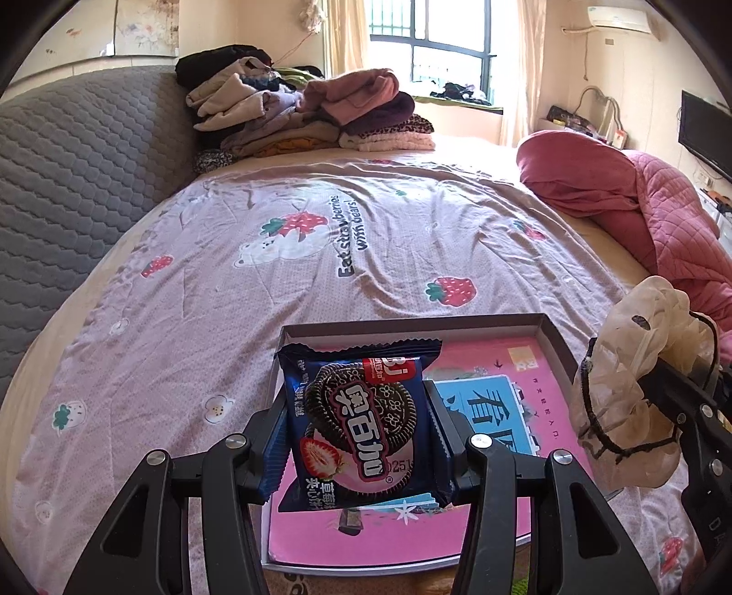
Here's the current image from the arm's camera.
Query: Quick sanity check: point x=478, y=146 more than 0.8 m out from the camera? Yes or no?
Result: Yes
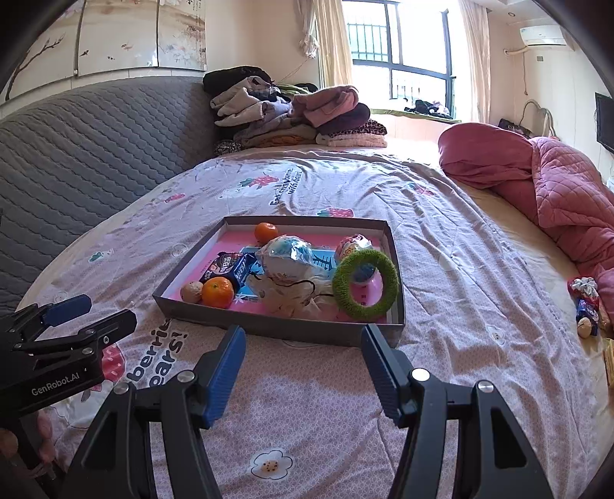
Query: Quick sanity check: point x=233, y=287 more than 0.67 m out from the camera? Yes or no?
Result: No
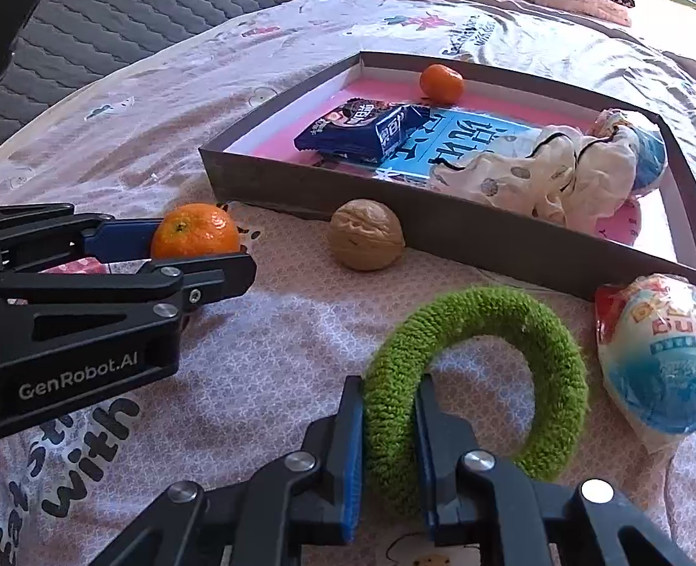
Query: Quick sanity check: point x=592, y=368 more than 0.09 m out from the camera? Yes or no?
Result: Yes
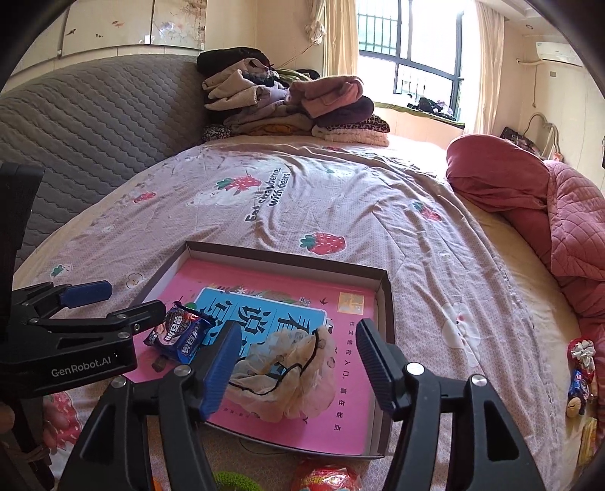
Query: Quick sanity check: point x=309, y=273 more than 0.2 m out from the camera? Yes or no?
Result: Yes
